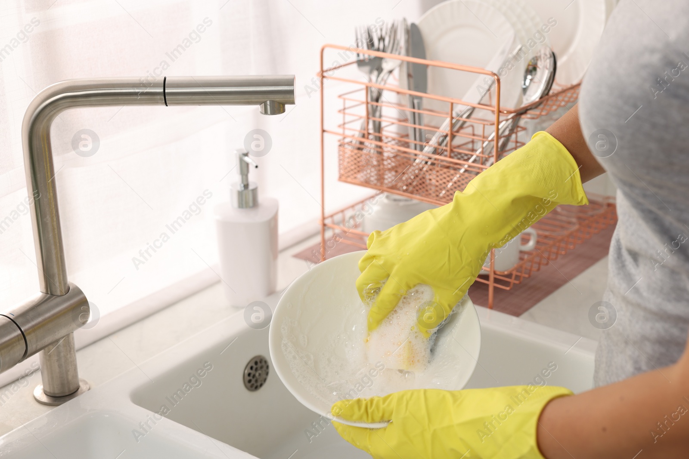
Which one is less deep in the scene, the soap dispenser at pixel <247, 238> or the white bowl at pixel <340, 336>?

The white bowl.

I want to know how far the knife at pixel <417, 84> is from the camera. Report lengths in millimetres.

~1223 mm.

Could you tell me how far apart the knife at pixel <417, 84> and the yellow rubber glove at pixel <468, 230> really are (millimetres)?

~299 mm.

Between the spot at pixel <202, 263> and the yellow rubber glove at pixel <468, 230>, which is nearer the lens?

The yellow rubber glove at pixel <468, 230>.

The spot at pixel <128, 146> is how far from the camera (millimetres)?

~1144 mm.

